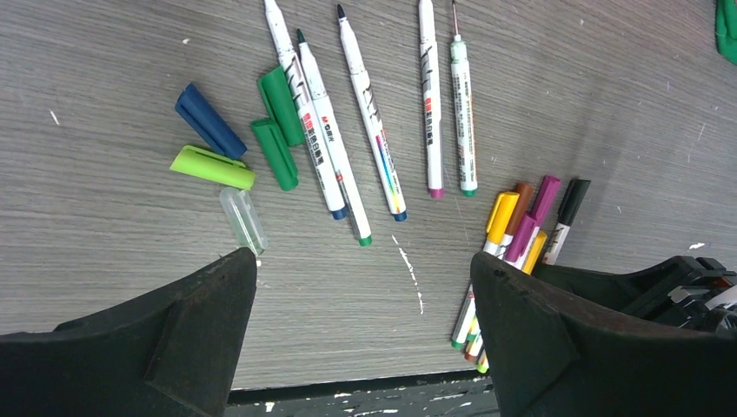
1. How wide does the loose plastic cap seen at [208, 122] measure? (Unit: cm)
1.5 centimeters
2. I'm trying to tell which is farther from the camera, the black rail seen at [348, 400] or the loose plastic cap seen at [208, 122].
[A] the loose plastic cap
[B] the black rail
[B]
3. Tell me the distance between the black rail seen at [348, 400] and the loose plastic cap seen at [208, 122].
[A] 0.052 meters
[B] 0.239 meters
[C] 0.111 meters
[B]
